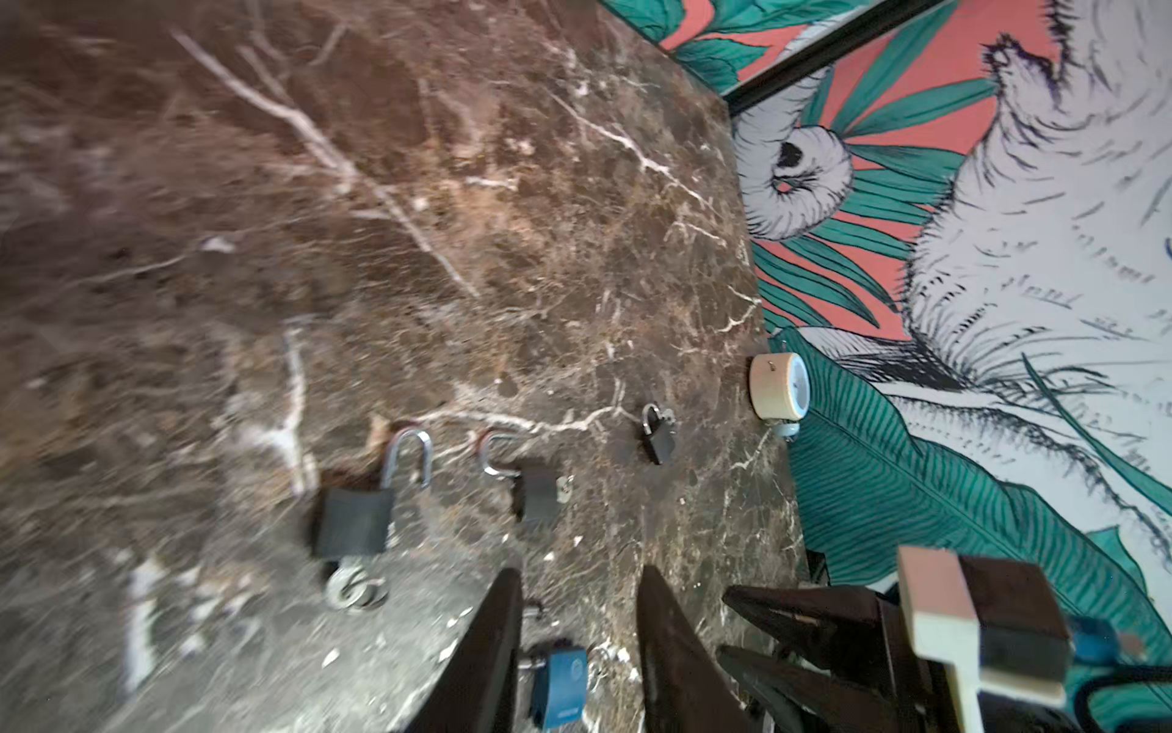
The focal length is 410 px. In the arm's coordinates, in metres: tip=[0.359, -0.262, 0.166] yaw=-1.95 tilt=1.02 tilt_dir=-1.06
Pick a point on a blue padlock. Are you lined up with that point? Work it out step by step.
Blue padlock: at (558, 689)
Where the gripper would land, going straight down: (352, 533)
Error right in the image ≈ 0.131 m
Error up in the image ≈ -0.097 m
Image right, in the arm's axes = (cos(yaw), sin(yaw)) = (cos(-1.95), sin(-1.95)) = (-0.370, -0.929)
Image up, in the arm's axes = (-sin(yaw), cos(yaw)) = (0.929, -0.370)
Move = error right * image right + error up * image up = 0.131 * (-0.370, -0.929) + (-0.097) * (0.929, -0.370) = (-0.139, -0.086) m
Target = tip + move = (0.359, -0.262) + (-0.139, -0.086) = (0.220, -0.348) m
Length of the move = sqrt((-0.139)^2 + (-0.086)^2) = 0.163 m
Lined up (within 0.02 m)? 0.163 >= 0.02, so no
